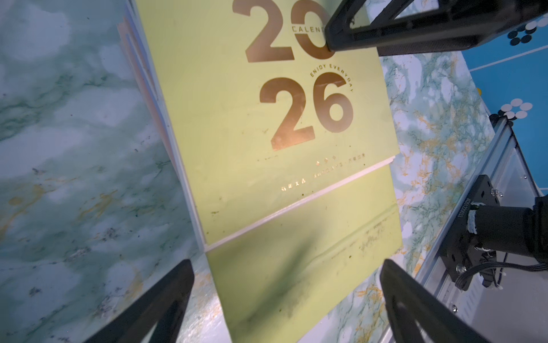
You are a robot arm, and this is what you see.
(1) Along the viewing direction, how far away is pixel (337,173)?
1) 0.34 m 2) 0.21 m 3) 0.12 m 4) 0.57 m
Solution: 3
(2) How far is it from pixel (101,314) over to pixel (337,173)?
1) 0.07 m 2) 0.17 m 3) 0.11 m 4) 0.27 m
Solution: 2
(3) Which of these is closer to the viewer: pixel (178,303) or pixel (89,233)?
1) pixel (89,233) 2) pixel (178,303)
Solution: 2
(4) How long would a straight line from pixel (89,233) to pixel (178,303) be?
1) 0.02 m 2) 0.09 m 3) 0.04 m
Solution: 2
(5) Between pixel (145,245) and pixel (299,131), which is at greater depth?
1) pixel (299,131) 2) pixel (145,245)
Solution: 2
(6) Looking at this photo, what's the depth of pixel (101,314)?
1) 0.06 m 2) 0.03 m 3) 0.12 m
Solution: 3
